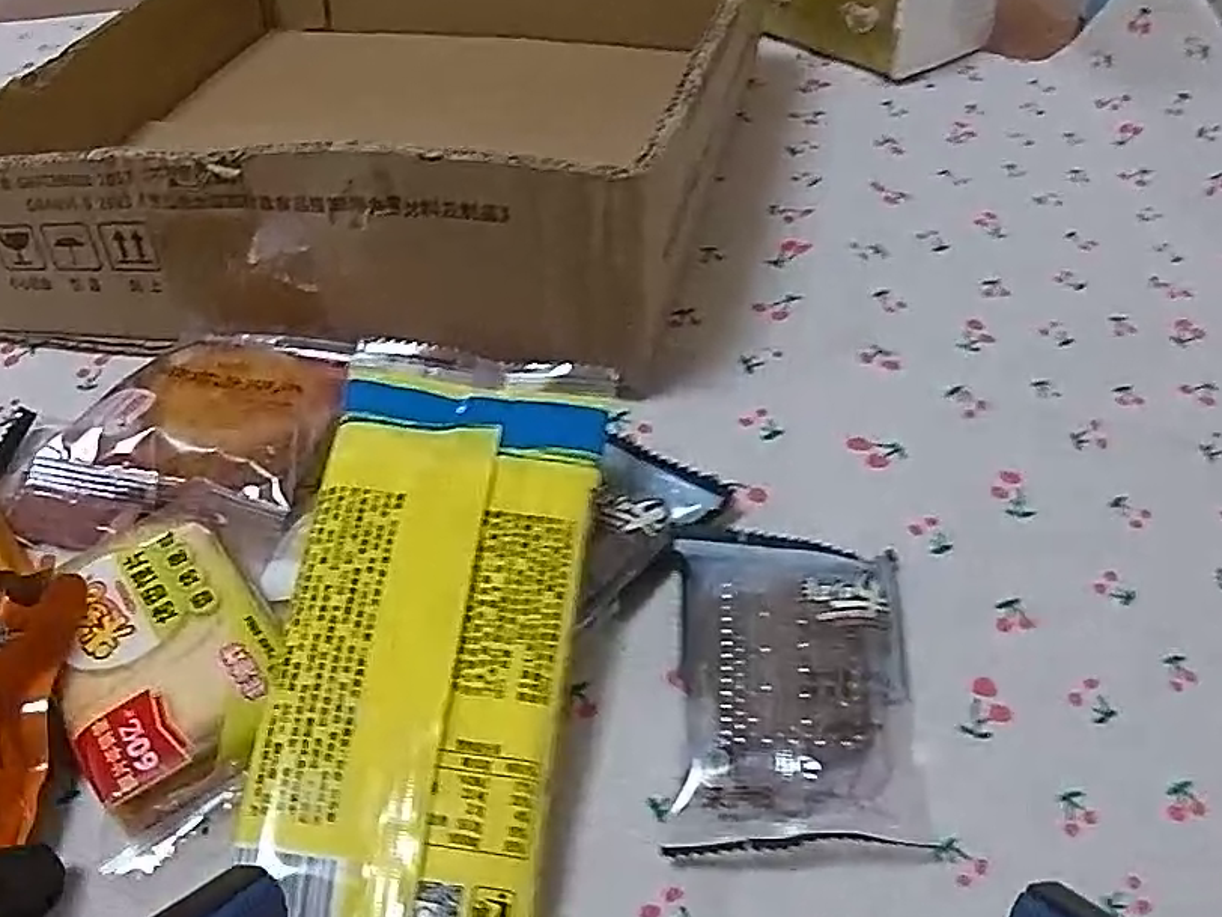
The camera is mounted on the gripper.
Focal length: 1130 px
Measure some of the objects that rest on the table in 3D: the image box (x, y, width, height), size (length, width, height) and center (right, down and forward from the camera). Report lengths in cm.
1. clear dark snack package: [662, 535, 270, 323], [8.1, 5.7, 1.7], [4.3, 5.2, 25.7] cm

